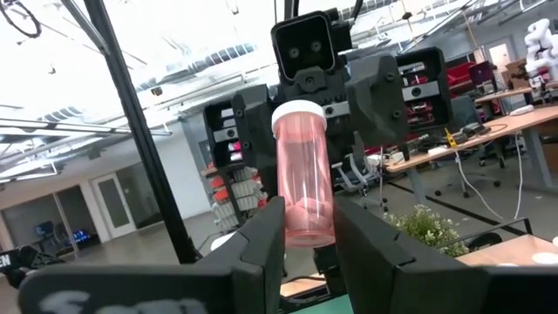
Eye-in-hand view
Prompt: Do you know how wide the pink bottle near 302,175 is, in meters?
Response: 0.021 meters.

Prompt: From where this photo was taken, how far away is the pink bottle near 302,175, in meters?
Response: 0.110 meters.

